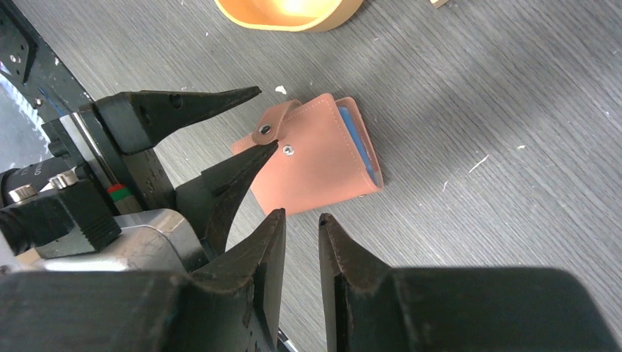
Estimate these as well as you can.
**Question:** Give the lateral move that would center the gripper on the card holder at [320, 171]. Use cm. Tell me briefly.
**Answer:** Around 1.3 cm to the right.

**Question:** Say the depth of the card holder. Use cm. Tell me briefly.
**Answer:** Depth: 23.7 cm.

